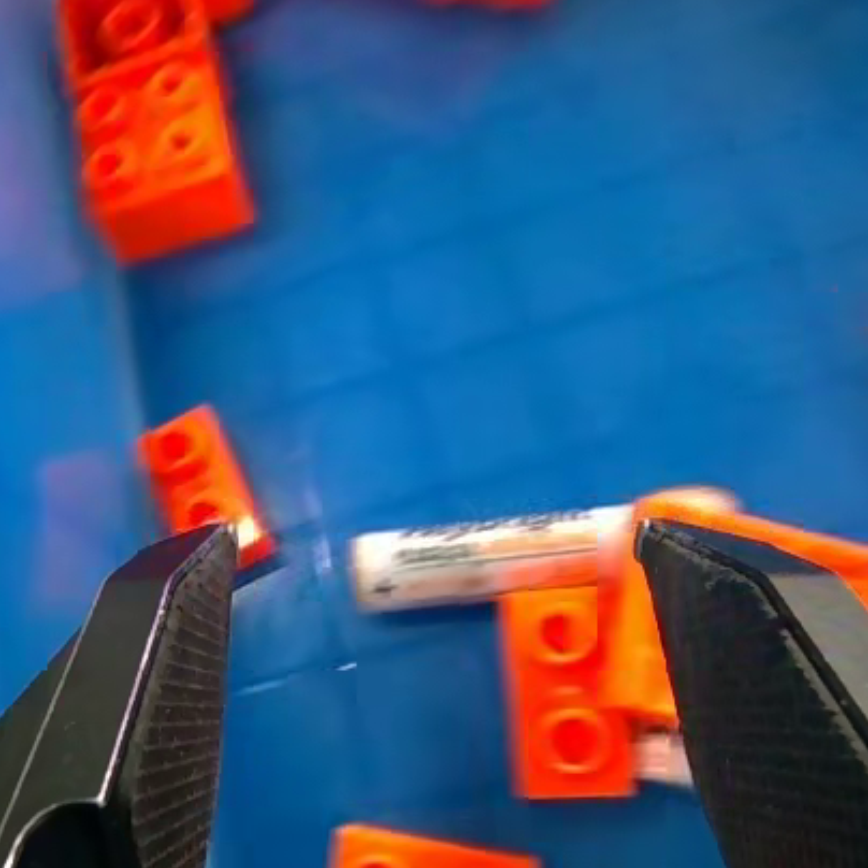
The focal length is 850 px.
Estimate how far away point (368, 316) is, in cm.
17.7
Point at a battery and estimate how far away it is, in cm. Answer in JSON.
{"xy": [454, 563], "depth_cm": 14.8}
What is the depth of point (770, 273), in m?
0.163
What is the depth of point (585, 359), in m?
0.165
